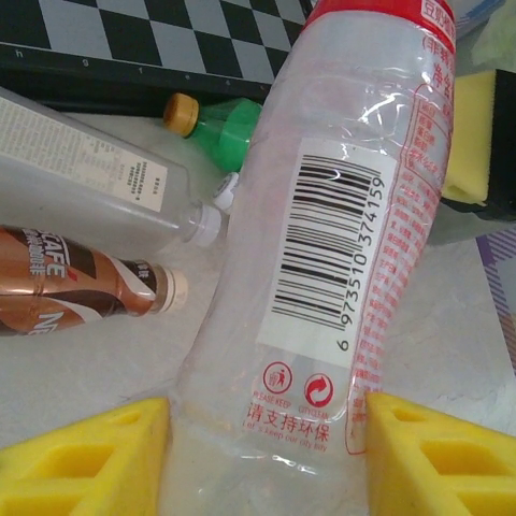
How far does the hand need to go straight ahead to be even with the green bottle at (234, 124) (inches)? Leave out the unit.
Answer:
10.8
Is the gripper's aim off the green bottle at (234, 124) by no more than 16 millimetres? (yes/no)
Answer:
no
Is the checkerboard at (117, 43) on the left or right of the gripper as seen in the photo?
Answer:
left
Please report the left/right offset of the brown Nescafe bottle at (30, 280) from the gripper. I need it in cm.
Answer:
left by 11.3
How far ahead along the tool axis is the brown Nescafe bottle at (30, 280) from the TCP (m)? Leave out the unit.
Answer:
0.112
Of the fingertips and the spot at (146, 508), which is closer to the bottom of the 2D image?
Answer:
the spot at (146, 508)
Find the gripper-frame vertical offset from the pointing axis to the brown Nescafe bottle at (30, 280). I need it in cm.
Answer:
down by 2.7
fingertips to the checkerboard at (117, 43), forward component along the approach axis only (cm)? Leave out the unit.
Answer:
26.6
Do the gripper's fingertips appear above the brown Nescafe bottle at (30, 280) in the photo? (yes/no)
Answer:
no
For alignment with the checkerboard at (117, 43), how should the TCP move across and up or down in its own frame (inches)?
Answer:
left by 4.0, up by 3.1
